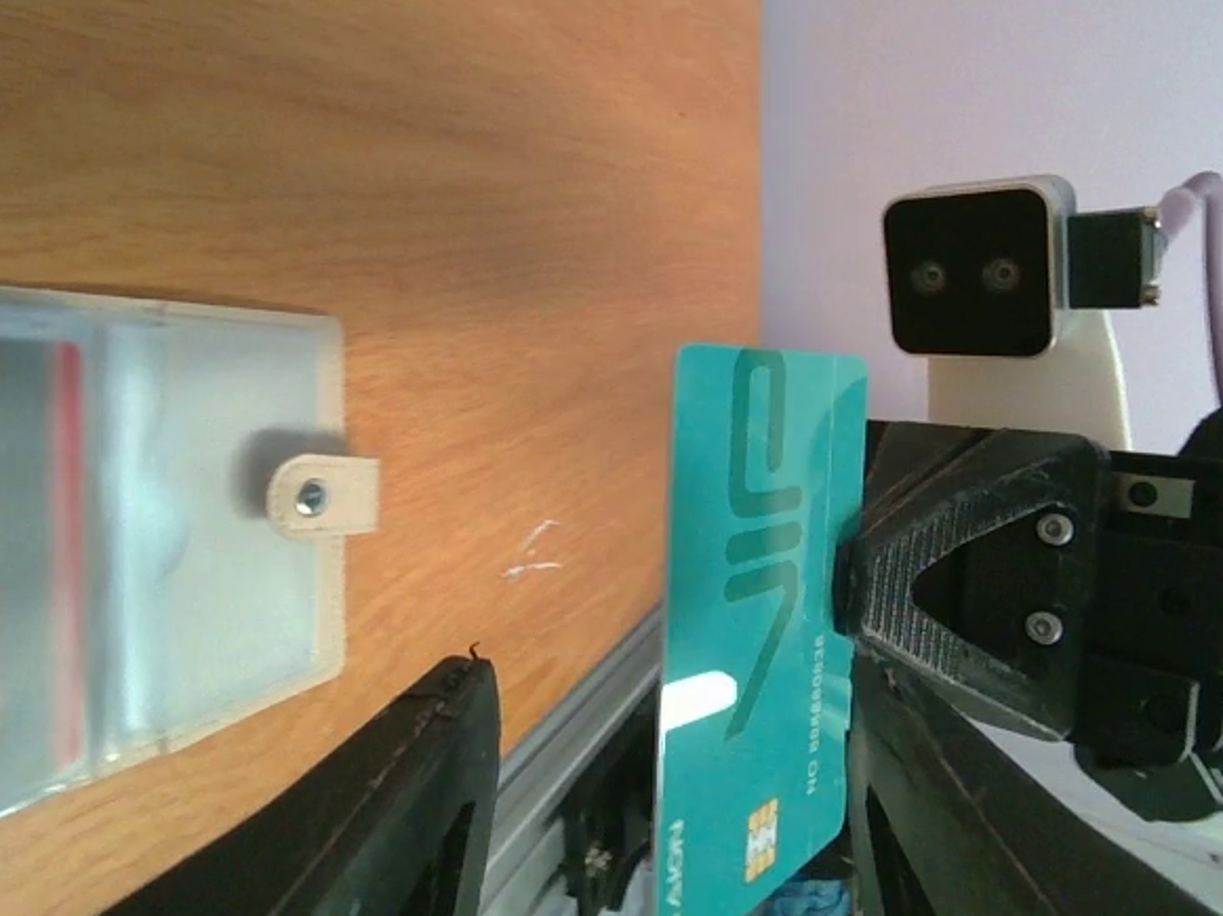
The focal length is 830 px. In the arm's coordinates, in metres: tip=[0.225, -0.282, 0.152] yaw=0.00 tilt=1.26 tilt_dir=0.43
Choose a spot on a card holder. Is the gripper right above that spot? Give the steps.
Card holder: pixel (184, 495)
Where the gripper would land: left of the picture
Gap right in the picture: about 0.050 m
Gap up in the picture: about 0.009 m
Picture right, in the arm's axes = (cos(yaw), sin(yaw)) = (cos(0.00), sin(0.00)) = (1.000, 0.000)
Picture up, in the arm's axes = (-sin(yaw), cos(yaw)) = (0.000, 1.000)
Move = gap right * picture right + gap up * picture up = 0.050 * (1.000, 0.000) + 0.009 * (0.000, 1.000) = (0.050, 0.009) m
New position = tip + move = (0.225, -0.282) + (0.050, 0.009) = (0.275, -0.273) m
Distance to move = sqrt(0.050^2 + 0.009^2) = 0.051 m
Lined up (within 0.02 m)? 0.051 >= 0.02, so no
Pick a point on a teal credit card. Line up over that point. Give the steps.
Teal credit card: pixel (769, 422)
Where the gripper would land: left of the picture
Gap right in the picture: about 0.028 m
Gap up in the picture: about 0.031 m
Picture right, in the arm's axes = (cos(yaw), sin(yaw)) = (cos(0.00), sin(0.00)) = (1.000, 0.000)
Picture up, in the arm's axes = (-sin(yaw), cos(yaw)) = (0.000, 1.000)
Move = gap right * picture right + gap up * picture up = 0.028 * (1.000, 0.000) + 0.031 * (0.000, 1.000) = (0.028, 0.031) m
New position = tip + move = (0.225, -0.282) + (0.028, 0.031) = (0.253, -0.251) m
Distance to move = sqrt(0.028^2 + 0.031^2) = 0.042 m
Lined up already (within 0.02 m)? 0.042 >= 0.02, so no
